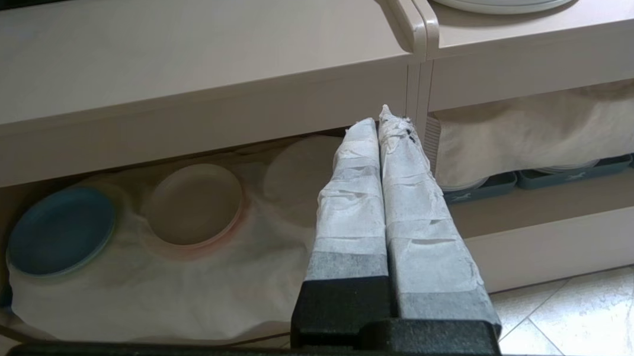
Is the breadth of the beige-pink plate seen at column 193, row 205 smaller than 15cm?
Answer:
no
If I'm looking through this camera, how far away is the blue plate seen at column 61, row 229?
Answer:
78.1cm
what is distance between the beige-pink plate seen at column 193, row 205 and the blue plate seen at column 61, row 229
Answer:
27.4cm
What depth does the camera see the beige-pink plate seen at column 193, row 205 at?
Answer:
80.0cm
